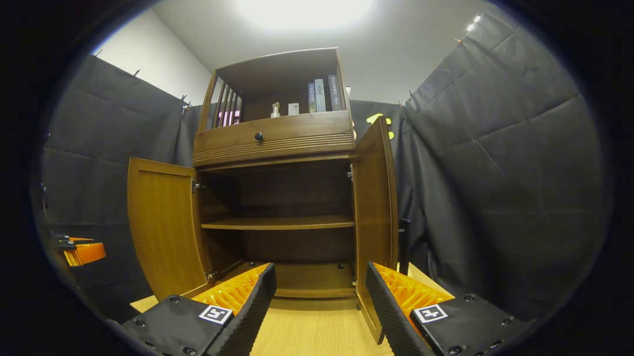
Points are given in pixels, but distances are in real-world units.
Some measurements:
The estimated distance from the spot at pixel (175, 182) to the spot at pixel (379, 54) is 2058mm.
Between the spot at pixel (204, 106) and the spot at pixel (175, 182), the object deeper in the scene is the spot at pixel (204, 106).
The camera is separated from the spot at pixel (252, 221) by 657mm.
